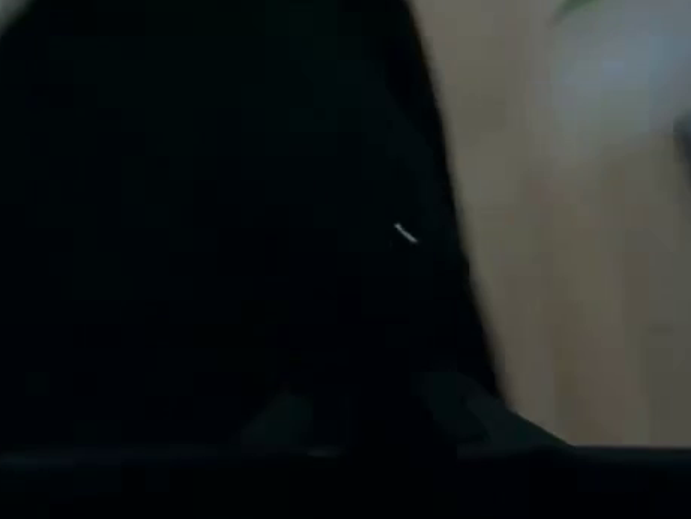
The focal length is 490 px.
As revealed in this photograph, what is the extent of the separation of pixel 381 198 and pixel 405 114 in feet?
0.137

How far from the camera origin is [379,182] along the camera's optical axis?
0.661ft

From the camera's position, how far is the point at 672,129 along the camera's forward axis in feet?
0.847

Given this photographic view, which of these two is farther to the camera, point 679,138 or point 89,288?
point 679,138

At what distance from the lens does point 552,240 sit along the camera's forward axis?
0.225m

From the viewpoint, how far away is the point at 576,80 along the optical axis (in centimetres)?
25.1

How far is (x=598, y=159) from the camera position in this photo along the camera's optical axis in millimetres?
242

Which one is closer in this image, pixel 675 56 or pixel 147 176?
pixel 147 176

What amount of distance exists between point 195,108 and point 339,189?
6.6 cm

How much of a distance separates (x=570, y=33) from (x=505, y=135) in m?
0.075

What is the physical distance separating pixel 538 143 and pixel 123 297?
19.6 centimetres

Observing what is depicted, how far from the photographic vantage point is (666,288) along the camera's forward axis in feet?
0.768

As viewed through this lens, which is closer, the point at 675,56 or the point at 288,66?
the point at 288,66

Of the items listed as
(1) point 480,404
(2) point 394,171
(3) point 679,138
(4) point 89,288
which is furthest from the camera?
(3) point 679,138

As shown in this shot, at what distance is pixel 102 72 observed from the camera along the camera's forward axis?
186 millimetres

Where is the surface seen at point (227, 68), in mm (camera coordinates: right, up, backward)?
(-49, 79, -198)

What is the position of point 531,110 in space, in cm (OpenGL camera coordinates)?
(8.9, 7.2, -24.0)

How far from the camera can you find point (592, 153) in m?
0.243

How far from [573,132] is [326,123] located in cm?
12.5

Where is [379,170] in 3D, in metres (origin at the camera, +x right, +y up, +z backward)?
(0.014, 0.037, -0.203)

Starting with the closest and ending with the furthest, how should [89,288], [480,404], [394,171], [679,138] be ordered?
1. [480,404]
2. [89,288]
3. [394,171]
4. [679,138]

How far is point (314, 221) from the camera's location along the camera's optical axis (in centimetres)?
19.2

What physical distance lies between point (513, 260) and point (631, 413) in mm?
82
